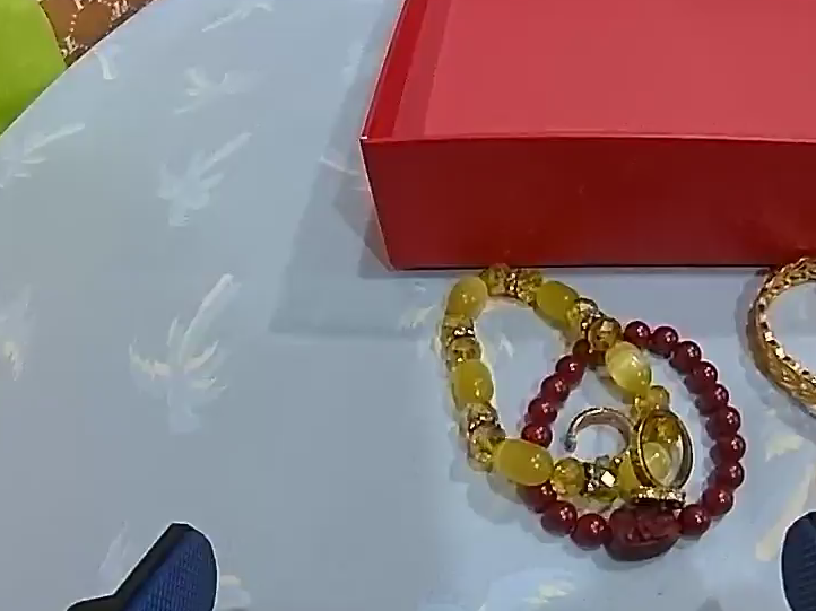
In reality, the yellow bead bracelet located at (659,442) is 5.8 centimetres wide.
